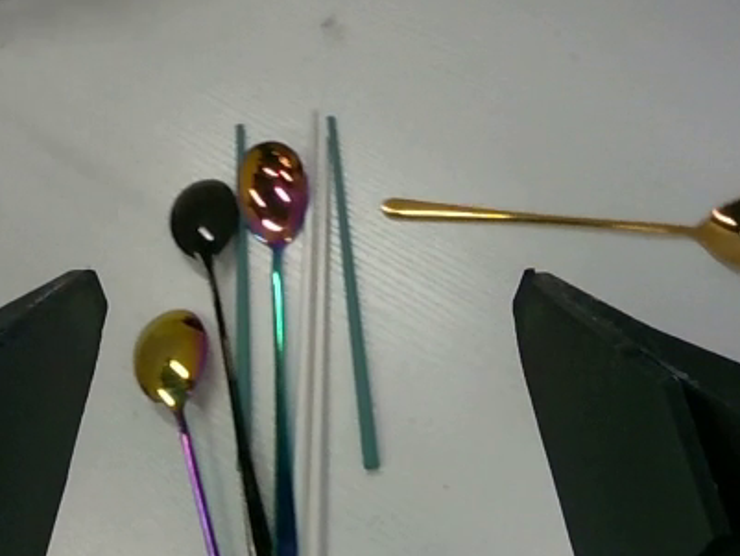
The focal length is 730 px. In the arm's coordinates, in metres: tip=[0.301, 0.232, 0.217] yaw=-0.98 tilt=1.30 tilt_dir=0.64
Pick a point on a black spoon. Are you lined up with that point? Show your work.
Black spoon: at (205, 215)
Spot straight below the gripper: (386, 424)
Offset right in the picture ≈ -0.090 m
Offset up in the picture ≈ 0.107 m
Picture right, in the arm's axes = (cos(yaw), sin(yaw)) = (cos(-0.98), sin(-0.98)) = (0.557, -0.830)
Picture up, in the arm's axes = (-sin(yaw), cos(yaw)) = (0.830, 0.557)
Move = offset right × picture right + offset up × picture up = -0.090 × (0.557, -0.830) + 0.107 × (0.830, 0.557) = (0.039, 0.134) m
Target = tip + move = (0.301, 0.232) + (0.039, 0.134) = (0.340, 0.366) m
Length of the move = √(0.039² + 0.134²) = 0.140 m
Lined up (within 0.02 m)? 0.140 ≥ 0.02, so no
